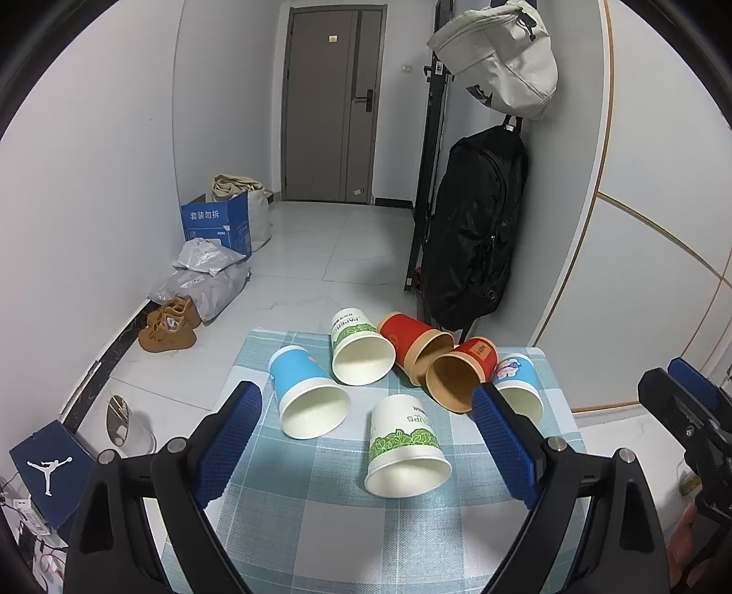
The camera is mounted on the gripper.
The depth of the spot at pixel x=491, y=131 is 18.4 in.
The camera is separated from the spot at pixel x=544, y=404 by 11.9 in.
Given the spot at pixel x=400, y=505 and the spot at pixel x=333, y=213, the farther one from the lens is the spot at pixel x=333, y=213.
As the crow flies, the spot at pixel x=544, y=404 to the spot at pixel x=449, y=137 is 46.3 in.
The picture puts the spot at pixel x=449, y=137 at a depth of 41.2 in.
Taking depth into account, the spot at pixel x=491, y=131 and the spot at pixel x=400, y=505 are 26.0 in apart.
Of the spot at pixel x=423, y=287 and the spot at pixel x=372, y=77, the camera is farther from the spot at pixel x=372, y=77.
